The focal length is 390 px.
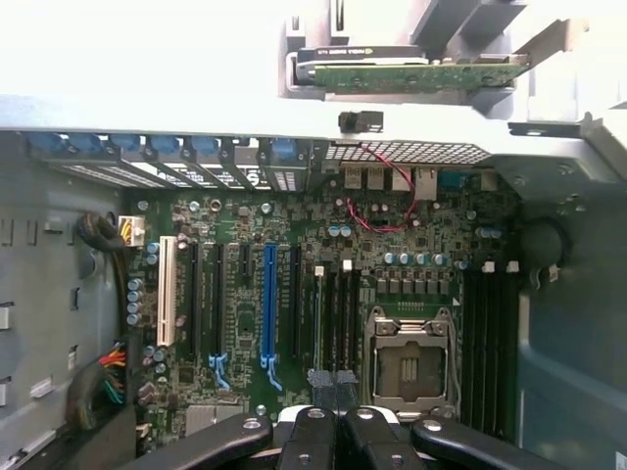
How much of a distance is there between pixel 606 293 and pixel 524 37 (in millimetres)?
235

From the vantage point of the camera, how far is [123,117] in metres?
0.168

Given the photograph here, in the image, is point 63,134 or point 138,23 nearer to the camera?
point 63,134

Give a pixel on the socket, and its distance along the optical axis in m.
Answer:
[408, 368], 0.320 m

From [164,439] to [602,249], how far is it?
351 mm

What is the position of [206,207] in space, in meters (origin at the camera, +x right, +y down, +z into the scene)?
(-0.088, -0.027, 0.319)

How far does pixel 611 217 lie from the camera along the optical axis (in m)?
0.231

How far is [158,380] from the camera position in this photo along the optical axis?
1.036 ft

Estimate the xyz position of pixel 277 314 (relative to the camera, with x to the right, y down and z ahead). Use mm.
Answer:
(-29, 62, 320)

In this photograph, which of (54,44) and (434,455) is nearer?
(434,455)

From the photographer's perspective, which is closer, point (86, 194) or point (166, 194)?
point (86, 194)

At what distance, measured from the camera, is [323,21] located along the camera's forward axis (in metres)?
0.321

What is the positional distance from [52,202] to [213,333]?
0.150m

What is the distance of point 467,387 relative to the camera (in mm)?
321

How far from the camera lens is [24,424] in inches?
8.27

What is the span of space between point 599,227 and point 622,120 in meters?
0.087

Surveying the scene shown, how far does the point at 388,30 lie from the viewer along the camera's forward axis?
328mm

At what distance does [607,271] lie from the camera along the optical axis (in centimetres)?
23.5
